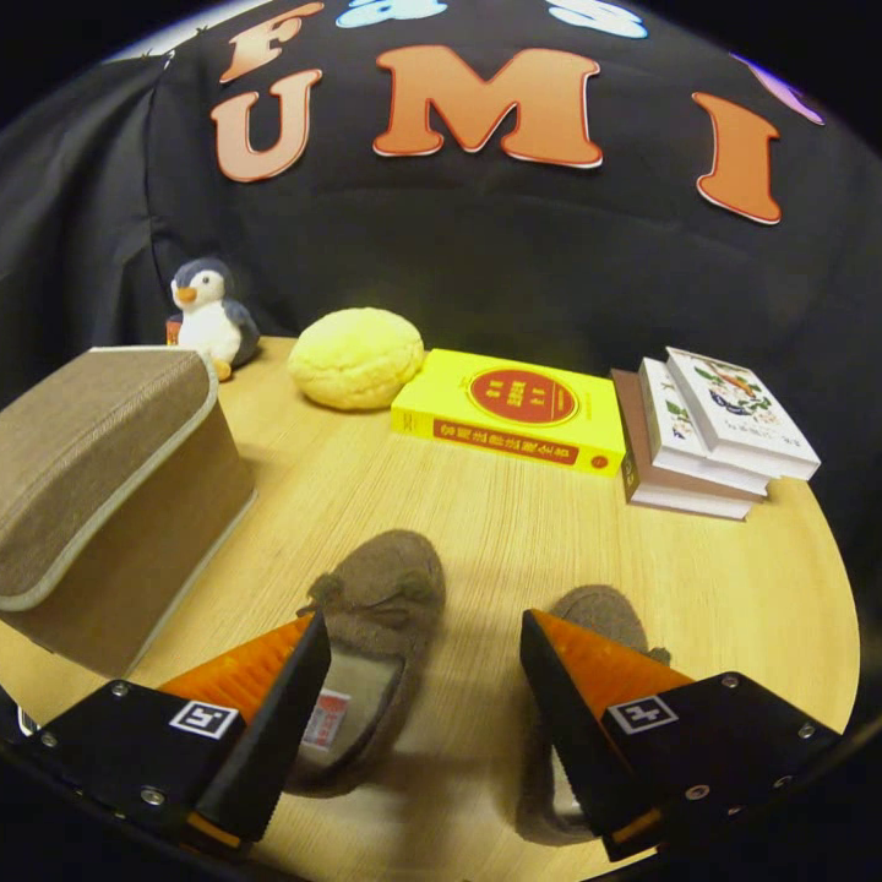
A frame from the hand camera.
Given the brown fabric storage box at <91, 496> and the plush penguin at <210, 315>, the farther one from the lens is the plush penguin.
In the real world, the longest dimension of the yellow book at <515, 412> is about 270 mm.
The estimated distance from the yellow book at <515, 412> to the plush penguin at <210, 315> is 481 mm.
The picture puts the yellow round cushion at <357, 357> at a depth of 458 mm.
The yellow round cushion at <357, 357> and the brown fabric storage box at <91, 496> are 342 mm apart.
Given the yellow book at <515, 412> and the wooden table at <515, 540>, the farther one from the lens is the yellow book.
